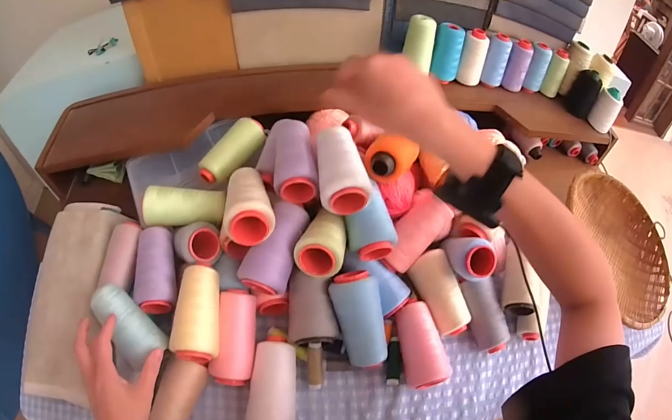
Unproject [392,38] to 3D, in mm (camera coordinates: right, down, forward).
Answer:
(110, -315, 560)

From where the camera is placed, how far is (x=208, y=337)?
1.066 ft

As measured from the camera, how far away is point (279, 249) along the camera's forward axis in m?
0.362

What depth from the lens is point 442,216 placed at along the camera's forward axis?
406 millimetres

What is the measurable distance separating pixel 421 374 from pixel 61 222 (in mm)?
541

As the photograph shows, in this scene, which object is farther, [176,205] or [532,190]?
[176,205]

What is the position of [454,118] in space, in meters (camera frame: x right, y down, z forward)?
(0.096, -0.074, 0.254)

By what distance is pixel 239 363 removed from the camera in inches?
13.53

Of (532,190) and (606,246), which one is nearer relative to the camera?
(532,190)

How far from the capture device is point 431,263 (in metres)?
0.413

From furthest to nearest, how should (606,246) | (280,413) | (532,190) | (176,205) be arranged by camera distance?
1. (606,246)
2. (176,205)
3. (280,413)
4. (532,190)

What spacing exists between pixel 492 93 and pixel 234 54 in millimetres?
497

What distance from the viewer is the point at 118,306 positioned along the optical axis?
309 millimetres

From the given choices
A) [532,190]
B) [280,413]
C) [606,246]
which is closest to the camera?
[532,190]

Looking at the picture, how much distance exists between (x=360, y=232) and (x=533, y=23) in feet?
1.820

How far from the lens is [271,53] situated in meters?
0.579

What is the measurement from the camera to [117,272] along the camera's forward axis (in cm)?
35.8

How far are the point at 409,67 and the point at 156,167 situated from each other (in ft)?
1.387

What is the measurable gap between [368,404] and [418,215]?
23.9 centimetres

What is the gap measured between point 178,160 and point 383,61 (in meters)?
0.375

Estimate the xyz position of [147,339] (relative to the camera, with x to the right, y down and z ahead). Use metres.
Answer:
(-0.197, 0.136, 0.297)

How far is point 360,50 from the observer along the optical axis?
0.585m
